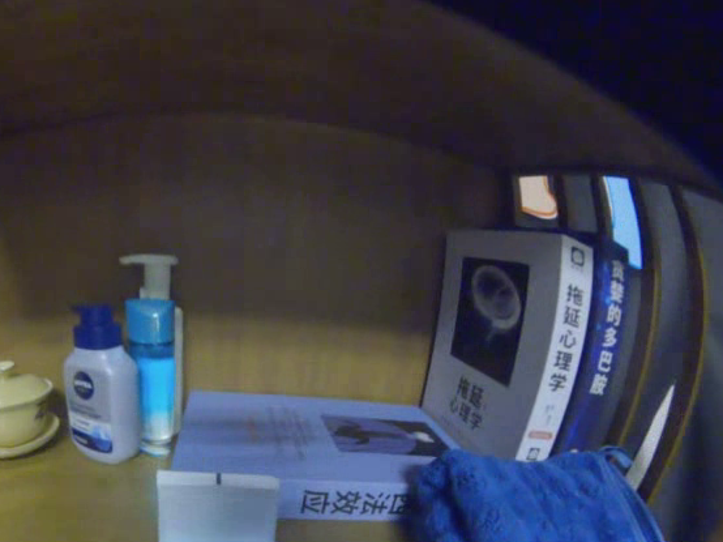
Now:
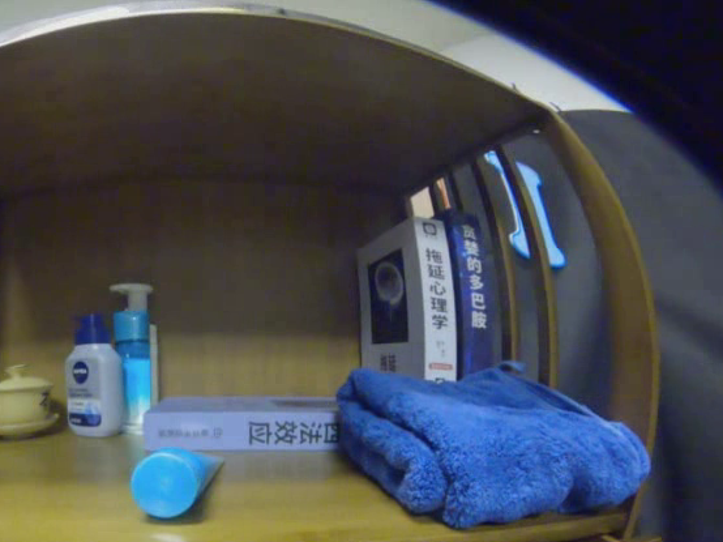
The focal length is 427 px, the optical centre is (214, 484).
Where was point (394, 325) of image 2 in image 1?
[492, 353]
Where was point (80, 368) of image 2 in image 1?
[83, 381]
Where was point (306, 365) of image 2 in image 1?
[364, 362]
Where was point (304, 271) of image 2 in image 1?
[379, 245]
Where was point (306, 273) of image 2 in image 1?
[380, 248]
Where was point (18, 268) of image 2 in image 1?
out of view
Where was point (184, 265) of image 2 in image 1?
[221, 225]
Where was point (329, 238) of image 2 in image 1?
[414, 206]
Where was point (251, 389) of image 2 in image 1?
[295, 390]
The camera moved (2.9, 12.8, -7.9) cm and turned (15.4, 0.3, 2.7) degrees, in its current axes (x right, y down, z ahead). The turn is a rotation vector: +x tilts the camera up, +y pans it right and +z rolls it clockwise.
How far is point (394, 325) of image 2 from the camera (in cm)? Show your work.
Same point in image 1: (492, 353)
Lens distortion: too large to triangulate
Estimated depth ≈ 36.5 cm
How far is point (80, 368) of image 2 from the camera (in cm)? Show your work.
Same point in image 1: (83, 381)
Lens distortion: too large to triangulate
Estimated depth ≈ 38.4 cm
